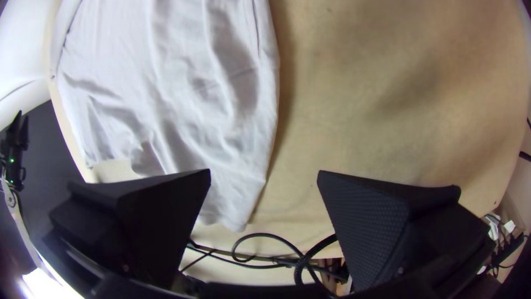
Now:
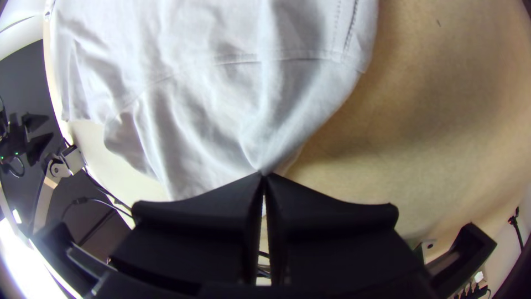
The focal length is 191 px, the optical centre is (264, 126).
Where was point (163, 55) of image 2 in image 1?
[162, 95]
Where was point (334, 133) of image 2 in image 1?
[279, 117]
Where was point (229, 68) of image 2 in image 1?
[203, 93]
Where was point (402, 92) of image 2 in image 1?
[316, 72]
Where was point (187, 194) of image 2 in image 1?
hidden
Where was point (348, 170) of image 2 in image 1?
[302, 142]
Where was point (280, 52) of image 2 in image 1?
[226, 74]
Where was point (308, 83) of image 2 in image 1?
[249, 88]
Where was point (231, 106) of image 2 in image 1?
[210, 117]
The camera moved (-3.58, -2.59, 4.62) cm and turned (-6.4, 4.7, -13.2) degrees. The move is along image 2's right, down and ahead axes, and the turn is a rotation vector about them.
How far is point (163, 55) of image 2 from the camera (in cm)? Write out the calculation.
Same point in image 1: (162, 95)
Lens distortion: too large to triangulate
Depth by eye ≈ 10.8 cm
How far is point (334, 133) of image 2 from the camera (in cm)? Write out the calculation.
Same point in image 1: (279, 117)
Lens distortion: small
With the camera's turn undone = (279, 117) rotated by (6.4, -4.7, 13.2) degrees = (268, 98)
Shift in x = 268 - 334 = -66 px
Pixels from centre = 268 - 264 = 4 px
Depth = (focal length * move right - pixels from centre * move ahead) / shift = (191 * (-3.58) - 4 * 4.62) / (-66) = (-683.78 - 18.48) / (-66) = -702.26 / (-66) = 10.6 cm
